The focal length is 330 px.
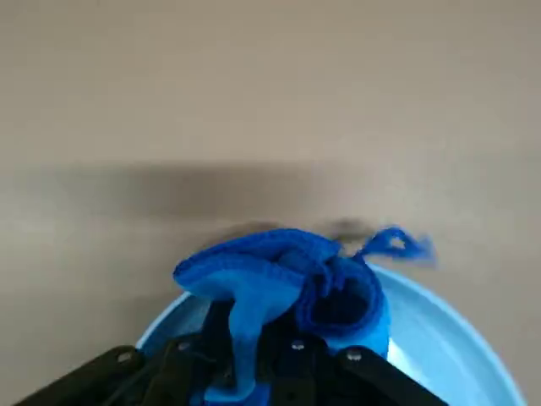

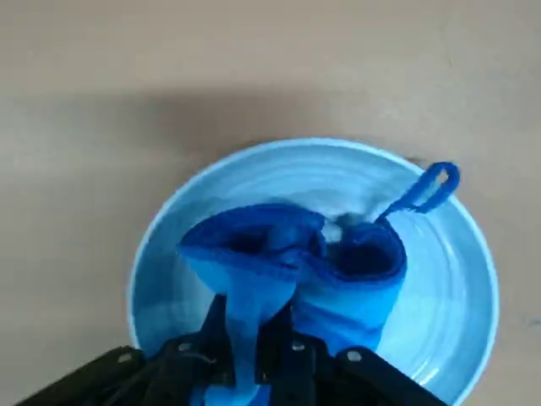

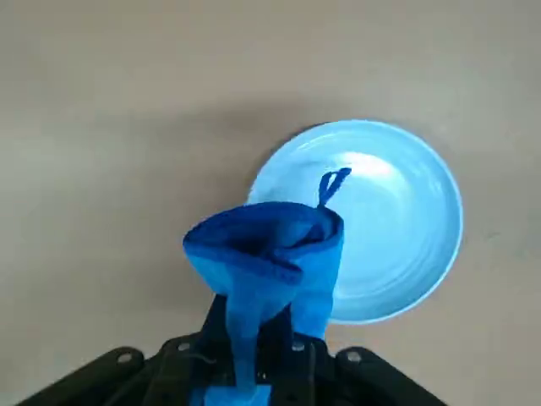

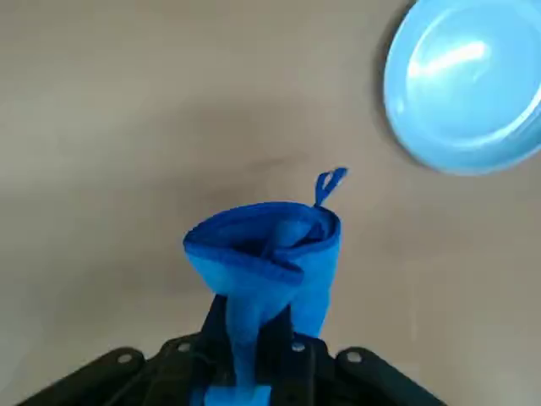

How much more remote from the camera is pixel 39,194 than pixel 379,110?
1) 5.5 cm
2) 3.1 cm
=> 1) 5.5 cm
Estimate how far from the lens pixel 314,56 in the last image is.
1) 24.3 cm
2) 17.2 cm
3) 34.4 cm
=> 3) 34.4 cm
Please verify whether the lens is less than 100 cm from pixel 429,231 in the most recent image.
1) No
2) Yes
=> 2) Yes
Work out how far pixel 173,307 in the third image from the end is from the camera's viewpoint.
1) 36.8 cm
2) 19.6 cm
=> 2) 19.6 cm
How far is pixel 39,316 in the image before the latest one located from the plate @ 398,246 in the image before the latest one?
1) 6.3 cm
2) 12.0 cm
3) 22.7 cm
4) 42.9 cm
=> 4) 42.9 cm
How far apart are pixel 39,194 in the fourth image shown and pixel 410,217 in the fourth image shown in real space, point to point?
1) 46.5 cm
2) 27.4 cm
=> 1) 46.5 cm
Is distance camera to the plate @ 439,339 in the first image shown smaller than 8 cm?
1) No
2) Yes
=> 1) No
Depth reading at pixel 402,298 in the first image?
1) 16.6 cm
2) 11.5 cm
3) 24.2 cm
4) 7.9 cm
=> 1) 16.6 cm
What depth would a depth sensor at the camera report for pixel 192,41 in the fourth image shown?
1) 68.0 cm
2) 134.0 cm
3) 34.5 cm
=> 3) 34.5 cm
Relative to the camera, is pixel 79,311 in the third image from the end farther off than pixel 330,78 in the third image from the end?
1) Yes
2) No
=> 1) Yes
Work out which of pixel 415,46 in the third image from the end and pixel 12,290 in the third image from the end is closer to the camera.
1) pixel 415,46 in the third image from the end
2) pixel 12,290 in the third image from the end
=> 1) pixel 415,46 in the third image from the end
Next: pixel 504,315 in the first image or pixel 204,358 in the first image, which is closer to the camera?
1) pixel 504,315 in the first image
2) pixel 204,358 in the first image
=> 2) pixel 204,358 in the first image
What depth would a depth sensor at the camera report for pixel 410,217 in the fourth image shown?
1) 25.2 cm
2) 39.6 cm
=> 2) 39.6 cm
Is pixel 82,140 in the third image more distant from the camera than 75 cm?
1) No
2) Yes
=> 1) No
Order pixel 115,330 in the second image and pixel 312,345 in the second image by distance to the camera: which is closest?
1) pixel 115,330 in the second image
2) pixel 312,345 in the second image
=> 2) pixel 312,345 in the second image
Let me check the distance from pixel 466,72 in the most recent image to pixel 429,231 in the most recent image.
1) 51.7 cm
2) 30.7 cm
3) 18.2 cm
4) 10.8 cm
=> 3) 18.2 cm
